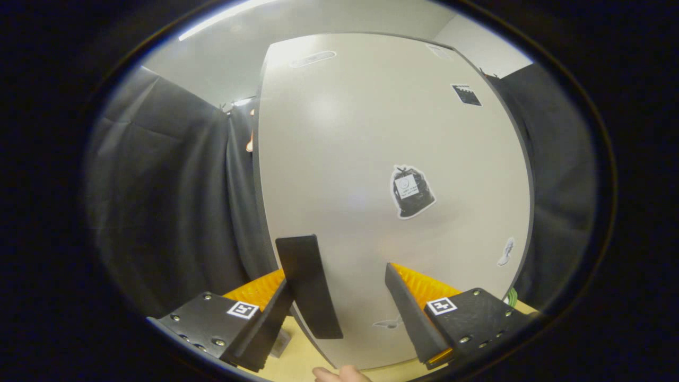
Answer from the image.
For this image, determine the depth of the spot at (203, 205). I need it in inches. approx. 21.2 in
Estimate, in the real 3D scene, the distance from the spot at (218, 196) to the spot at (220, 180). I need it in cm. approx. 9.0 cm
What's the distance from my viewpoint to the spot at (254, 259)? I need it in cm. approx. 62.3 cm
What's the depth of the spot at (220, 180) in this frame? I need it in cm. approx. 65.1 cm
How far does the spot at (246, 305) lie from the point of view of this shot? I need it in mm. approx. 69 mm
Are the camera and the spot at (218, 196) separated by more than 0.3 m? yes
